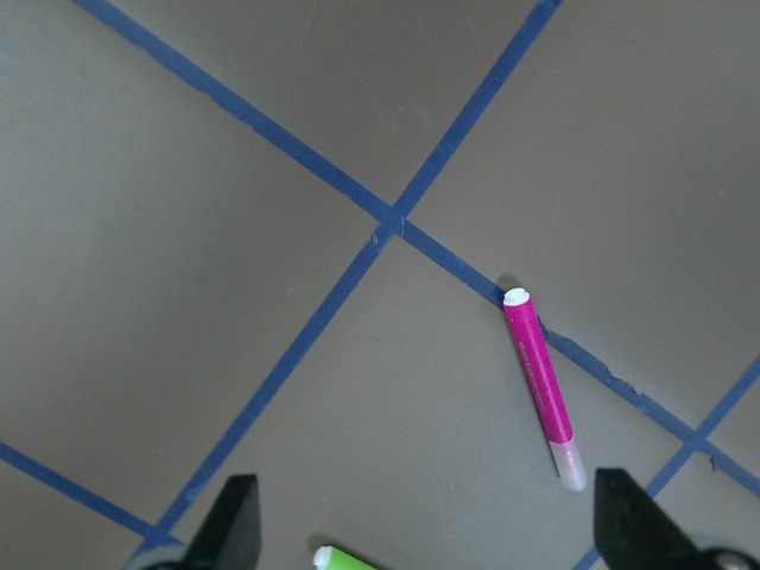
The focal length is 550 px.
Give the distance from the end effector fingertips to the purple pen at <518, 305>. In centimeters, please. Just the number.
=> 16.3
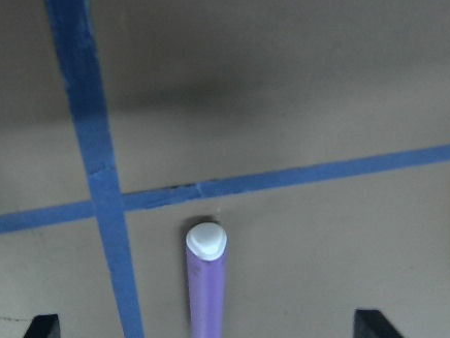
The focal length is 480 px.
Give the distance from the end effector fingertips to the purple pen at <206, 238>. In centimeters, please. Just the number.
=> 2.9
